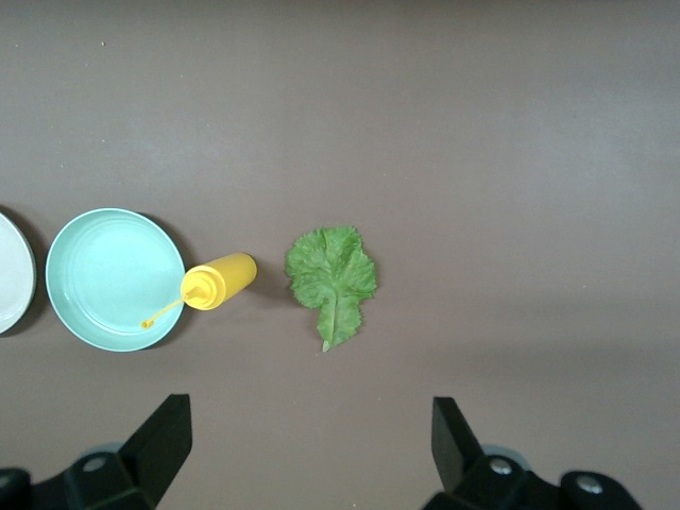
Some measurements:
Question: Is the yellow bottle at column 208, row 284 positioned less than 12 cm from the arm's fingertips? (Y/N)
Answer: N

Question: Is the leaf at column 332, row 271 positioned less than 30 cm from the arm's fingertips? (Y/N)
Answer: N

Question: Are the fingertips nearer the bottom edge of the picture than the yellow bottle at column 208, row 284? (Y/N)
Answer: Y

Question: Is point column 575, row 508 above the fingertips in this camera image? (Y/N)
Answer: N

